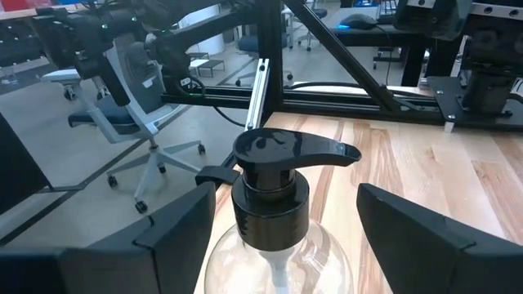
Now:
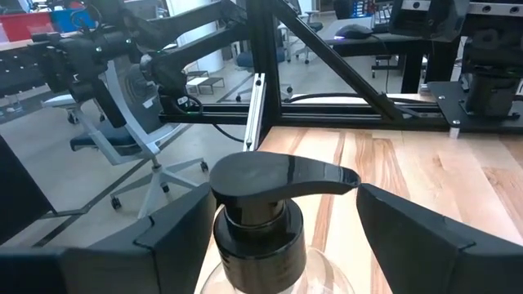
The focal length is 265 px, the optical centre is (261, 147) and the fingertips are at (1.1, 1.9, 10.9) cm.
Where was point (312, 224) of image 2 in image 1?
[311, 199]
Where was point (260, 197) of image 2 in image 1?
[274, 165]
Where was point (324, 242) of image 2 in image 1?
[319, 217]
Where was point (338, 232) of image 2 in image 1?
[333, 208]
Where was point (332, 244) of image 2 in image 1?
[326, 219]
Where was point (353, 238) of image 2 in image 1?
[346, 212]
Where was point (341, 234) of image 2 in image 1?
[336, 209]
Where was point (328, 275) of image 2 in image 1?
[324, 243]
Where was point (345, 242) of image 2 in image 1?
[338, 216]
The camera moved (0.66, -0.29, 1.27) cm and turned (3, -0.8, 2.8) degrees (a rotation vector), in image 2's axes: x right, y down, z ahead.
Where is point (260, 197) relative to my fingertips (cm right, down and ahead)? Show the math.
In image 1: (274, 165)
Lens distortion: small
With the camera's turn undone = (274, 165) rotated by (-3, 0.8, -2.8) degrees = (279, 178)
Disparity in x = 279 - 260 = 19 px
Pixels from centre = 279 - 261 = 18 px
Depth = (focal length × move right - pixels from centre × move ahead) / disparity = (265 × 0.66 - 18 × 1.27) / 19 = (174.9 - 22.86) / 19 = 152.04 / 19 = 8.0 cm
Right of the camera = (x - centre x) × depth / focal length = (260 - 261) × 8.0 / 265 = 0.0 cm
Down from the camera = (y - centre y) × depth / focal length = (197 - 147) × 8.0 / 265 = 1.5 cm
From the fingertips = (right, down, depth) - fingertips = (0.0, 1.5, 8.0) - (1.1, 1.9, 10.9) = (-1.1, -0.4, -2.9) cm
Between the fingers? maybe
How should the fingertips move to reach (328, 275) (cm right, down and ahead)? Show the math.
In image 1: (324, 243)
Lens distortion: small
With the camera's turn undone = (324, 243) rotated by (-3, 0.8, -2.8) degrees = (334, 256)
Disparity in y = 256 - 275 = -19 px
Pixels from centre = 256 - 147 = 109 px
Depth = (focal length × move down - pixels from centre × move ahead) / disparity = (265 × (-0.29) - 109 × 1.27) / (-19) = (-76.85 - 138.43) / (-19) = -215.28 / (-19) = 11.3 cm
Right of the camera = (x - centre x) × depth / focal length = (328 - 261) × 11.3 / 265 = 2.9 cm
Down from the camera = (y - centre y) × depth / focal length = (275 - 147) × 11.3 / 265 = 5.5 cm
From the fingertips = (right, down, depth) - fingertips = (2.9, 5.5, 11.3) - (1.1, 1.9, 10.9) = (1.8, 3.6, 0.4) cm
Between the fingers? no
